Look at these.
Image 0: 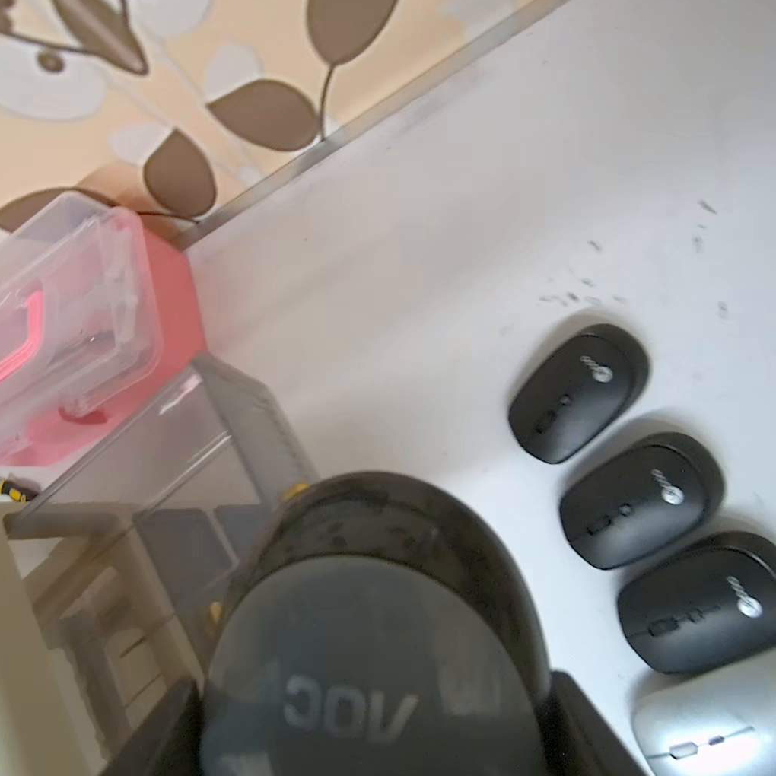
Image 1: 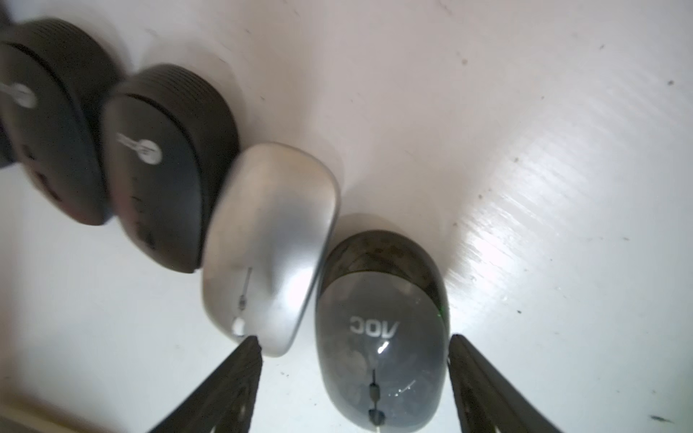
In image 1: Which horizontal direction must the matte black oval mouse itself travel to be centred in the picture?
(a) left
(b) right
b
